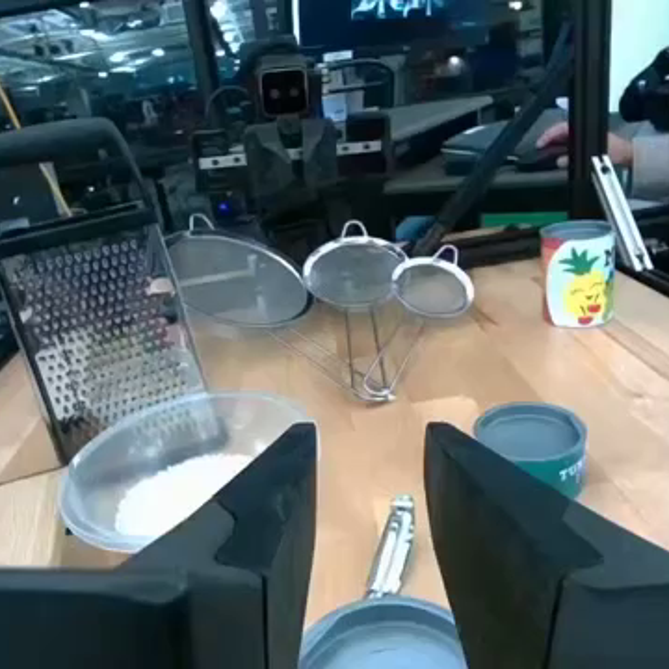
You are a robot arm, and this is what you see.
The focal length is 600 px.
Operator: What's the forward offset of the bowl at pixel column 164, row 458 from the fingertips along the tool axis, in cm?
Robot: Approx. 27.4 centimeters
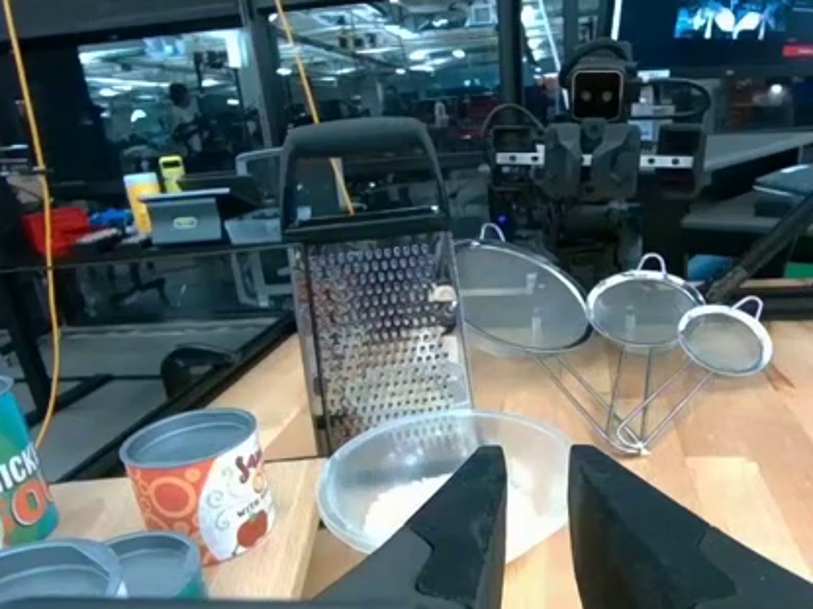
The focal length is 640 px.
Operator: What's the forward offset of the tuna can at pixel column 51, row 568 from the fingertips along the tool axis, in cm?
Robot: Approx. 6.1 centimeters
